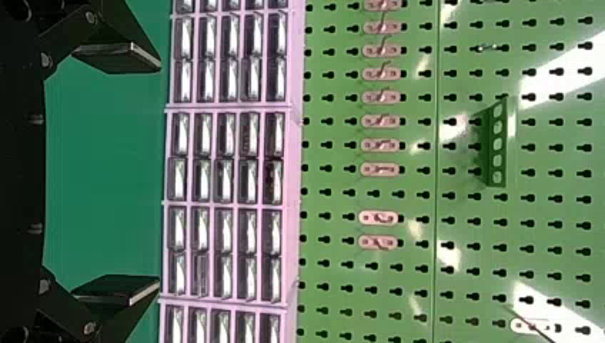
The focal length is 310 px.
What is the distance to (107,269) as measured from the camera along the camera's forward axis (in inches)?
16.46

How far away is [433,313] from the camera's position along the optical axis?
0.616 meters

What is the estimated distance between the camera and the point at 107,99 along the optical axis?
41.2 cm

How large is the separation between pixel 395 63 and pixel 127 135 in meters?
0.518

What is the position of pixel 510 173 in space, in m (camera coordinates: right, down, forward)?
(0.364, -0.001, 0.540)

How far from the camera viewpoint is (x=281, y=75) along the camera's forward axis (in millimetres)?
513

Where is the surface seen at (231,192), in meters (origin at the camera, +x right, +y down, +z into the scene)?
(-0.121, 0.030, 0.520)

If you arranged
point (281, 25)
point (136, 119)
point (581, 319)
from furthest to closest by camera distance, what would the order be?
point (581, 319) → point (281, 25) → point (136, 119)

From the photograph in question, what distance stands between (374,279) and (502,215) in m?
0.284

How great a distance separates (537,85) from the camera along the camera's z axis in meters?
0.600

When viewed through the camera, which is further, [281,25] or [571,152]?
[571,152]

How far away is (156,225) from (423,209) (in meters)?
0.503

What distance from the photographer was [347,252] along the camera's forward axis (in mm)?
642

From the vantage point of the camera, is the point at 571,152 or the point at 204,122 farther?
the point at 571,152

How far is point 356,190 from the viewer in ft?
2.106

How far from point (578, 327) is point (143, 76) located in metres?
0.901

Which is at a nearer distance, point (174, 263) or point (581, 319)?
point (174, 263)

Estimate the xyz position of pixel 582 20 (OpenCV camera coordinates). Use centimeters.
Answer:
(54.9, -30.3, 60.2)

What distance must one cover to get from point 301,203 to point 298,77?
25.7cm

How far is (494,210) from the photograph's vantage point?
60.5cm

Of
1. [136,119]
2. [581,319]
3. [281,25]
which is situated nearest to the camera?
[136,119]

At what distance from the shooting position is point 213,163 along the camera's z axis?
0.519 m

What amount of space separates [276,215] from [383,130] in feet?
0.960
